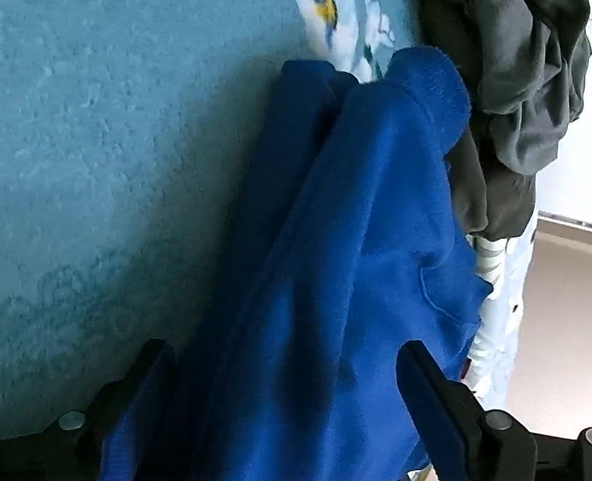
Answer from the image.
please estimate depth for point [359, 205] 11.5 centimeters.
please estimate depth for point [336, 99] 13.3 centimeters.
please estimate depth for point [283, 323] 11.2 centimeters.
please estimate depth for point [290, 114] 13.4 centimeters.
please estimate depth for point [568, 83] 23.8 centimeters.
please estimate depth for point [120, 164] 10.4 centimeters.
